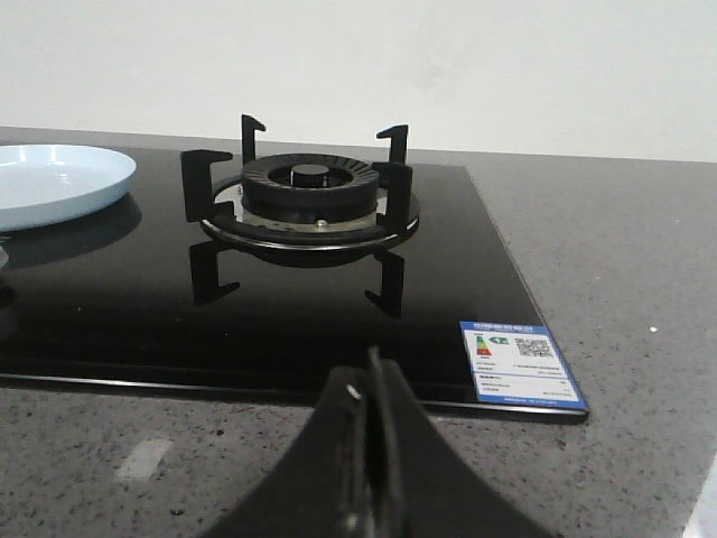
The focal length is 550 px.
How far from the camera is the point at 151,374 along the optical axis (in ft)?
0.81

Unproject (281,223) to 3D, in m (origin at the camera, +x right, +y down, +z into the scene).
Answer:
(-0.052, -0.023, 0.394)

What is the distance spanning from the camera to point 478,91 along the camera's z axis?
2.241 feet

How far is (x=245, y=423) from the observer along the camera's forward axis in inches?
8.94

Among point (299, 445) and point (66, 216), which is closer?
point (299, 445)

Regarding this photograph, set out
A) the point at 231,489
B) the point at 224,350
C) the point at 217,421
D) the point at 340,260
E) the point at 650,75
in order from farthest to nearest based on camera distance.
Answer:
the point at 650,75 → the point at 340,260 → the point at 224,350 → the point at 217,421 → the point at 231,489

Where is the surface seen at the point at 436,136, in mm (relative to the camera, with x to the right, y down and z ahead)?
(105, -154, 711)

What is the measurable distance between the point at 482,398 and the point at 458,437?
22 mm

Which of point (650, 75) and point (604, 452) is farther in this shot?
point (650, 75)

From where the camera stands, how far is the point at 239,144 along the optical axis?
675 millimetres

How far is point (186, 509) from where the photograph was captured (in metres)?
0.19

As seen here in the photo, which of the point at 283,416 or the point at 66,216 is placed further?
the point at 66,216

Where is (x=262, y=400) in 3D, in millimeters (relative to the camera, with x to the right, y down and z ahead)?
(-40, 62, 237)

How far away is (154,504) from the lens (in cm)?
18.9

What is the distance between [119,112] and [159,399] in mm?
587

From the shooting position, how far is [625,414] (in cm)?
24.4

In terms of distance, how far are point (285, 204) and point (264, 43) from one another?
36.2 centimetres

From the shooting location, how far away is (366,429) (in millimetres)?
94

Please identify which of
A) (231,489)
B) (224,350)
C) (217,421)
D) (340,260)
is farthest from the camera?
(340,260)

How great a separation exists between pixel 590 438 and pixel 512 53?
21.42 inches

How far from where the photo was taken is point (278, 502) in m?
0.07

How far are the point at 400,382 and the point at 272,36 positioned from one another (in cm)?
64.5

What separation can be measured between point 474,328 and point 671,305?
0.463 feet
